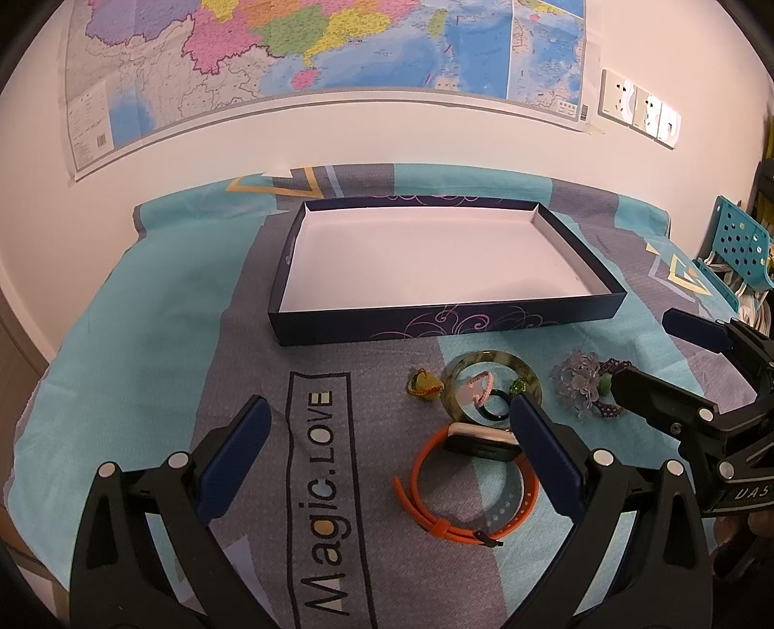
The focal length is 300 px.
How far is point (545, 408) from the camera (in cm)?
16.7
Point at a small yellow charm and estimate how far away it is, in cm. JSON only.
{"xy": [423, 385], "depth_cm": 17.3}
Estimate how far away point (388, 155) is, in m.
0.374
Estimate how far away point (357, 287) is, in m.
0.247
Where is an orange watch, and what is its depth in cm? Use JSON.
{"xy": [482, 442], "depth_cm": 13.3}
